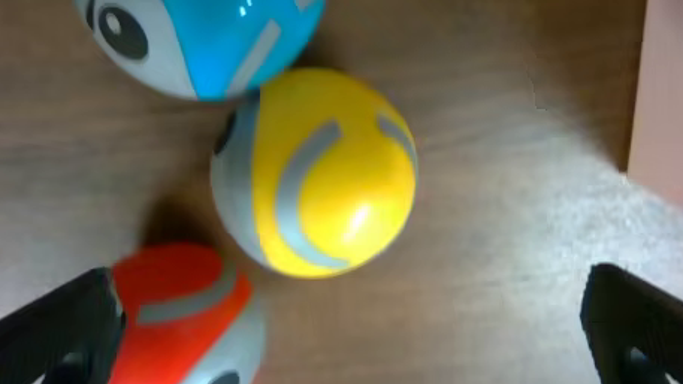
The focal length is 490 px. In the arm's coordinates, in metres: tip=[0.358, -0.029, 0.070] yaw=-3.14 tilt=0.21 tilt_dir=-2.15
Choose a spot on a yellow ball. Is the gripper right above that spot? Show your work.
Yellow ball: at (314, 159)
Where the gripper would land: (340, 223)
Error right in the picture ~ -0.007 m
Error up in the picture ~ 0.016 m
Picture right, in the arm's axes = (cos(yaw), sin(yaw)) = (cos(-3.14), sin(-3.14)) = (-1.000, -0.002)
Picture up, in the arm's axes = (-sin(yaw), cos(yaw)) = (0.002, -1.000)
Move = error right * picture right + error up * picture up = -0.007 * (-1.000, -0.002) + 0.016 * (0.002, -1.000) = (0.007, -0.016) m
Goal = tip + move = (0.358, -0.029) + (0.007, -0.016) = (0.365, -0.045) m
Distance to move = sqrt(0.007**2 + (-0.016)**2) = 0.017 m
Lined up (within 0.02 m)? 0.017 < 0.02, so yes
